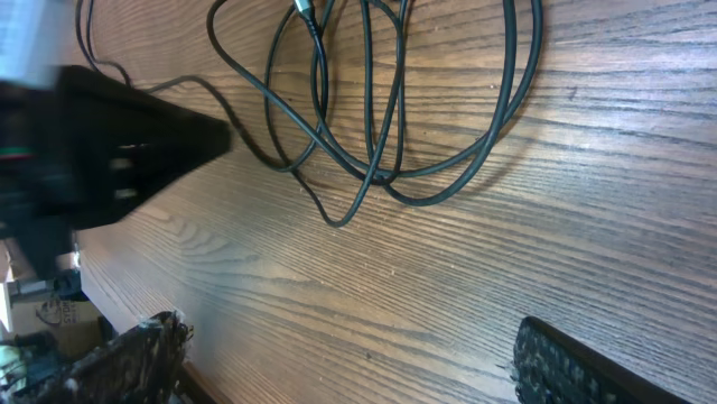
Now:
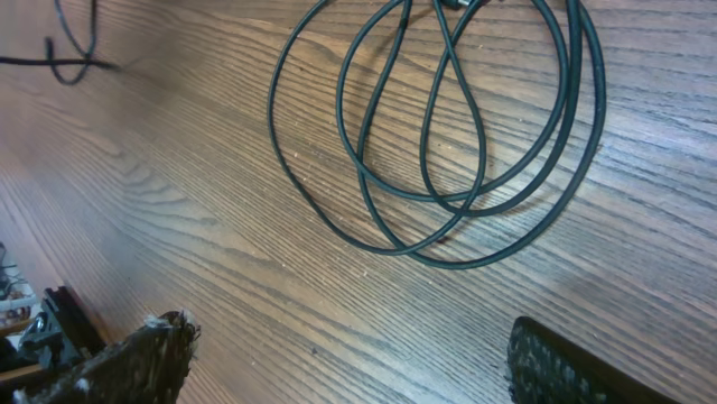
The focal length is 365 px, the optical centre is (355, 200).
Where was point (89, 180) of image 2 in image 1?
[152, 247]
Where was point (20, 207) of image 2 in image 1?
[110, 283]
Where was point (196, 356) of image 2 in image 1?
[273, 382]
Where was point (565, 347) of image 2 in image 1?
on the gripper
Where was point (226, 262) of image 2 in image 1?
[275, 291]
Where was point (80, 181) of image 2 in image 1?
[146, 250]
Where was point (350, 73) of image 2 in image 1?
[330, 90]
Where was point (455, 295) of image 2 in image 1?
[478, 273]
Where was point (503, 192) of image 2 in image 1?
[495, 161]
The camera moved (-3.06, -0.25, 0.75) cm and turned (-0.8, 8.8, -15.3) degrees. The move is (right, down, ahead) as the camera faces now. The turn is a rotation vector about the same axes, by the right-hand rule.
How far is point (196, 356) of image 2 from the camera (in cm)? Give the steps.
Same point in image 1: (273, 382)
Lens distortion: small
Without the rotation = (273, 382) rotated by (0.8, -8.8, 15.3) degrees = (165, 349)
Shift in x = 165 − 196 = -31 px
Pixels from centre = 165 − 355 = -190 px
Depth = (focal length × move right − pixels from centre × move ahead) / shift = (365 × (-3.06) − (-190) × 0.75) / (-31) = (-1116.9 − (-142.5)) / (-31) = -974.4 / (-31) = 31.4 cm
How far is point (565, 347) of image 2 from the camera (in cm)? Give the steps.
Same point in image 1: it moves with the camera, so can't triangulate
Depth by eye ≈ 7.5 cm
